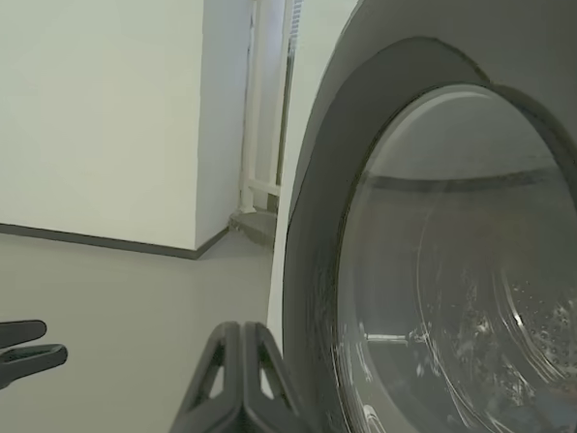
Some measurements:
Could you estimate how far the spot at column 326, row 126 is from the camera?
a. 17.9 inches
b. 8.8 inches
a

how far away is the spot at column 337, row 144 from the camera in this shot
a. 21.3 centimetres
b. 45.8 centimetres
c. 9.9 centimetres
b

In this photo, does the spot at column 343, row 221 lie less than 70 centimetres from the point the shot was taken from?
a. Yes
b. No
a

